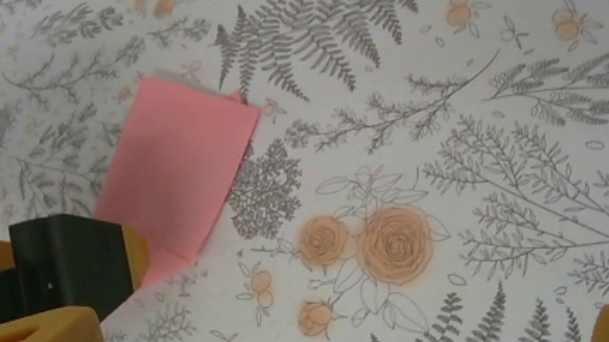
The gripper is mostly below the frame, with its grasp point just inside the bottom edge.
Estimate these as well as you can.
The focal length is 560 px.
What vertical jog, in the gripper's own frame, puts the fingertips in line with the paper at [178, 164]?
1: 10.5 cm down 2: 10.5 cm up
1
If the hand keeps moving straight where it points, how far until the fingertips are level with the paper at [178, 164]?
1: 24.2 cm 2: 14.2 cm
1
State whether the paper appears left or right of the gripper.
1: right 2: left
2
